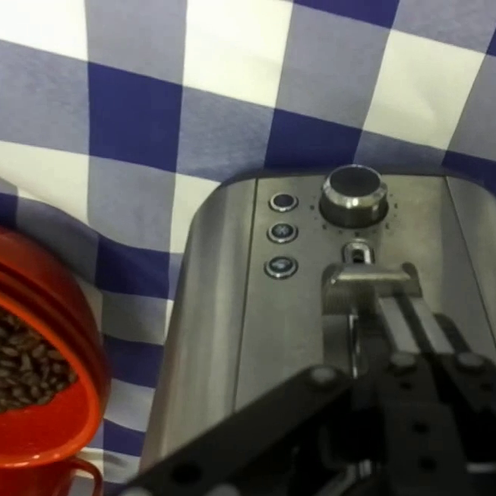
Which side should I shove the round knob from, right or left, so it slides out of the frame across the closer side edge? Left.
To tow the lever further from the centre of the photo, which side of it should the rope be tied to, right or left? Right.
Would the round knob survive a crop that discards the right half of the image? No.
